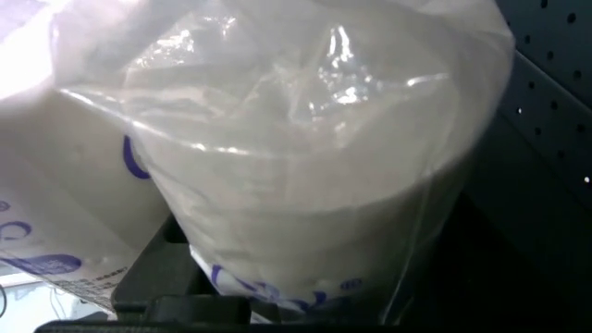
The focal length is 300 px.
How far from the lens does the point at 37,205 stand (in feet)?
0.271

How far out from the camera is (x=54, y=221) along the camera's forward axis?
0.089m

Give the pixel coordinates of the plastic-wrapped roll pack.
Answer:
(314,185)

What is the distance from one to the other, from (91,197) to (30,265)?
4.0cm

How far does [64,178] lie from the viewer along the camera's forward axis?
82mm

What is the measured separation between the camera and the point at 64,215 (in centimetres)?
8.9

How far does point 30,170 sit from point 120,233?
3.7 centimetres

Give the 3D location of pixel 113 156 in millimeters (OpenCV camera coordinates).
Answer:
(-54, -3, 89)

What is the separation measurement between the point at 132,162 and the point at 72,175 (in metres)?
0.016

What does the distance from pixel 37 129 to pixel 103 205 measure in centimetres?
3.1

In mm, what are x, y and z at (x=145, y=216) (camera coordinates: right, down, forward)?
(-53, 18, 107)

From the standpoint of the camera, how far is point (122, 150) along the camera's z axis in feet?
0.296

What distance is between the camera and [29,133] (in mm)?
70

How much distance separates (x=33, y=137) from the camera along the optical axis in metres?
0.071

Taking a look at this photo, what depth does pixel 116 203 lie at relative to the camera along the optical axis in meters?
0.096
